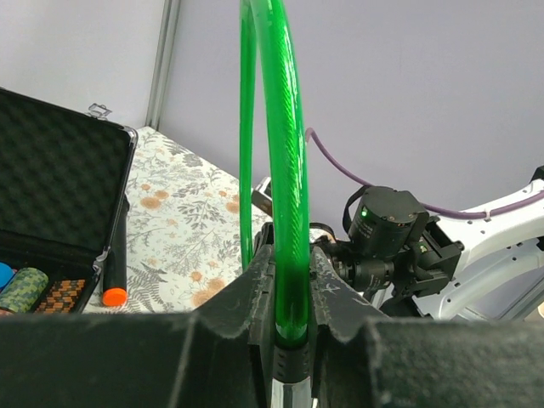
hey which is further back, the spot at pixel (456, 230) or the spot at pixel (505, 322)
Answer in a sentence.
Answer:
The spot at pixel (456, 230) is farther.
hey which is further back, the spot at pixel (488, 82) or the spot at pixel (190, 59)
Answer in a sentence.
Answer:
The spot at pixel (190, 59) is farther.
hey which is further back, the spot at pixel (1, 308) or the spot at pixel (351, 36)
Answer in a sentence.
Answer:
The spot at pixel (351, 36) is farther.
